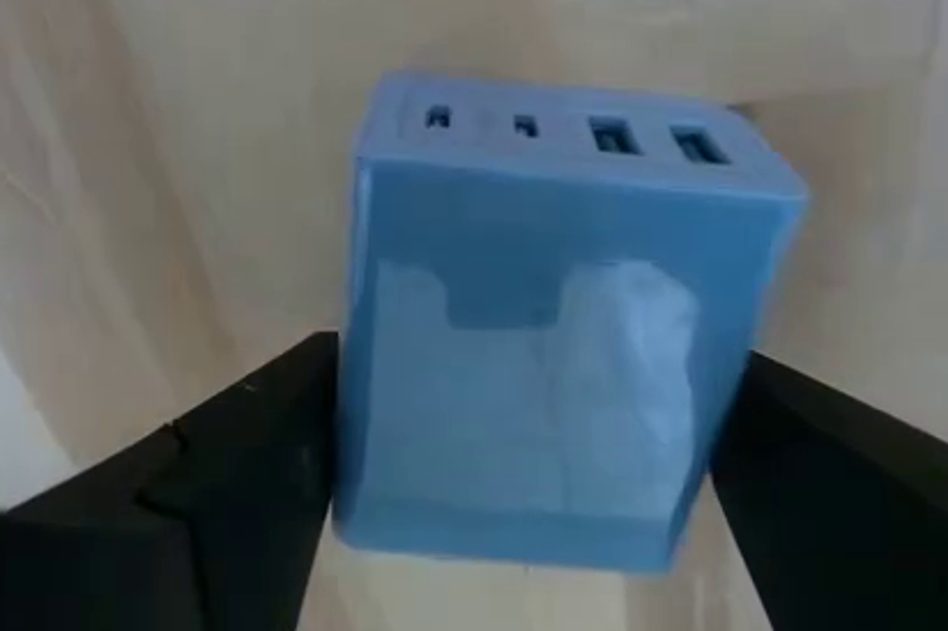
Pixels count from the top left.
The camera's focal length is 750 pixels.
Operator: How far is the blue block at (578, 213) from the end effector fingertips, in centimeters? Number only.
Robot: 4.1
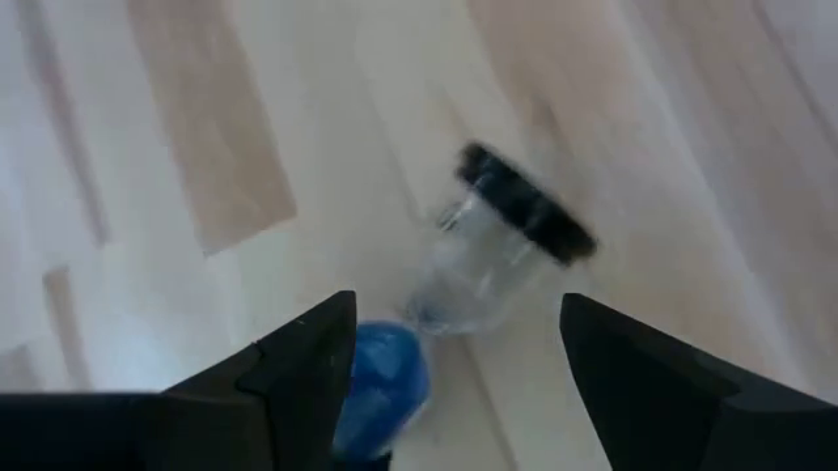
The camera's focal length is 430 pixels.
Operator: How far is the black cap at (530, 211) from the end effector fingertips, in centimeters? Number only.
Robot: 3.1
